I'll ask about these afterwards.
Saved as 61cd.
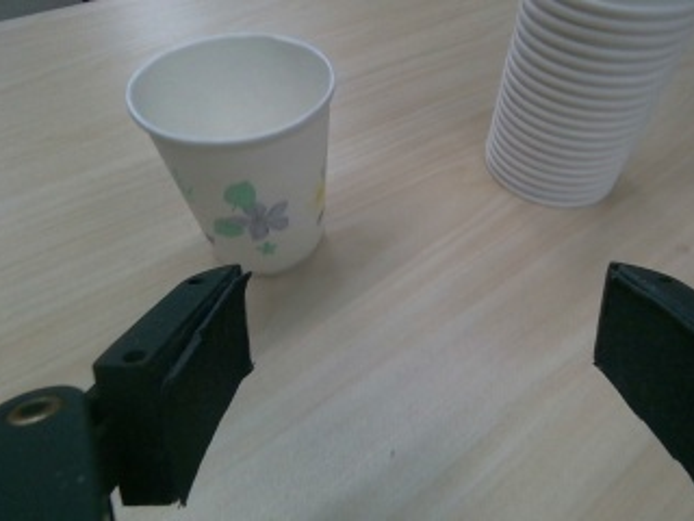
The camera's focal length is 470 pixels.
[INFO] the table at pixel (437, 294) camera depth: 20.8 cm
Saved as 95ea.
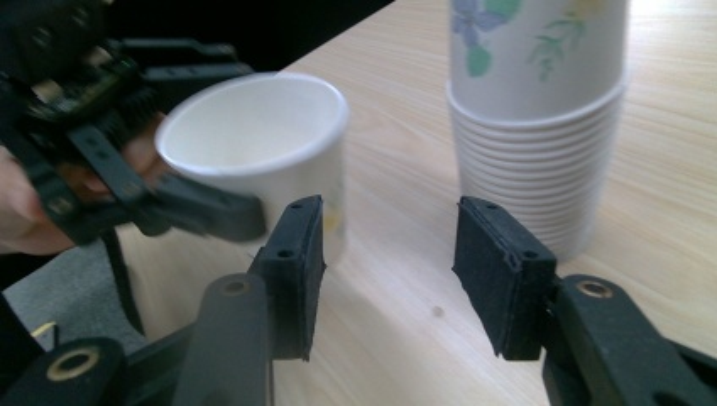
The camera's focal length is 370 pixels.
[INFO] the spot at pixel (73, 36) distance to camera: 14.7 cm
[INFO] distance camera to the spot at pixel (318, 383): 19.9 cm
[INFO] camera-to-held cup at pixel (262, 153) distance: 17.3 cm
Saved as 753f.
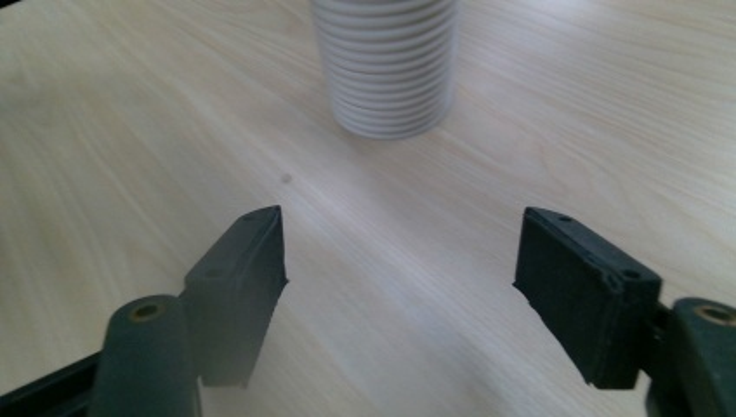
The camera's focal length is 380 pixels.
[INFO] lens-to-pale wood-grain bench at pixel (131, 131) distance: 23.8 cm
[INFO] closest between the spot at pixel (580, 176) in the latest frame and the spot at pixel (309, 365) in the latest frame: The spot at pixel (309, 365) in the latest frame
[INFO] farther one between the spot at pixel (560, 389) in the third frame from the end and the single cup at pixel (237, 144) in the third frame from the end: The spot at pixel (560, 389) in the third frame from the end
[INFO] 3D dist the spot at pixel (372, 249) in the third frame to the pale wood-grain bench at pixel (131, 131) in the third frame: 18.0 cm
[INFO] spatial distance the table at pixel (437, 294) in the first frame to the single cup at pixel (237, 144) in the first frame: 10.7 cm
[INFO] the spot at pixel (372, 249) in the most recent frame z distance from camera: 16.9 cm
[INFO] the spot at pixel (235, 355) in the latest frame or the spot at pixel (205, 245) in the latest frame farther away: The spot at pixel (205, 245) in the latest frame
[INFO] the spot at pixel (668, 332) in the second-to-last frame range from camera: 16.7 cm
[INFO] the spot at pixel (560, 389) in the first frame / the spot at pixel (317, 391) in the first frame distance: 9.4 cm
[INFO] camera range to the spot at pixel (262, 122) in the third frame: 22.9 cm
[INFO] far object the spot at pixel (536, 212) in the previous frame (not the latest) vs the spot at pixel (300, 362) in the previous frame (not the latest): The spot at pixel (300, 362) in the previous frame (not the latest)
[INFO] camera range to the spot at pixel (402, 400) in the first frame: 17.8 cm
